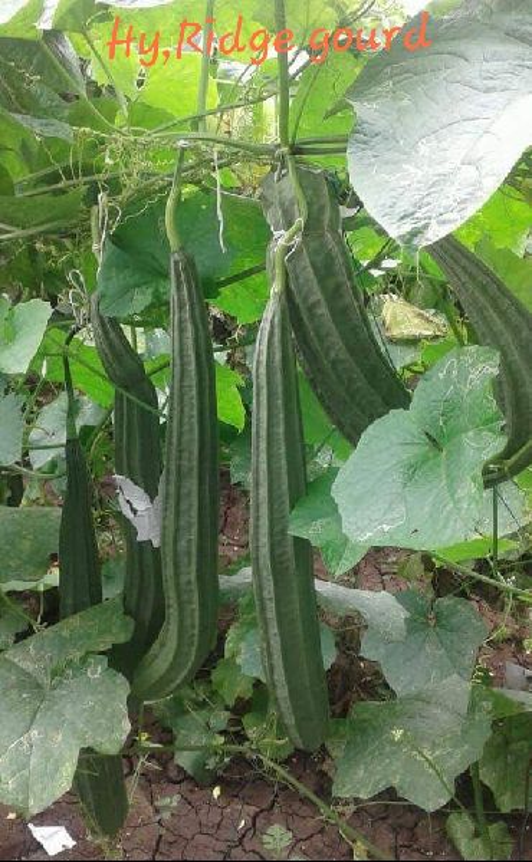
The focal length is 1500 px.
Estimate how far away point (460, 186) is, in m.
0.961
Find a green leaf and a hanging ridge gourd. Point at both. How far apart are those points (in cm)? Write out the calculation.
Green leaf: pixel (426, 460), depth ≈ 110.1 cm
Hanging ridge gourd: pixel (278, 545), depth ≈ 119.5 cm
Difference in the image plane ≈ 12.8 cm
Depth difference = 119.5 - 110.1 = 9.4 cm
Total distance = √(difference in the image plane² + depth difference²) = √(12.8² + 9.4²) = 15.9 cm
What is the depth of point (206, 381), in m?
1.233
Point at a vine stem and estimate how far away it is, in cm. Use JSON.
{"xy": [174, 204], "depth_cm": 123.1}
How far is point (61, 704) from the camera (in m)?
1.318
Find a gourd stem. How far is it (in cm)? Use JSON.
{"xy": [69, 390], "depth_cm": 143.0}
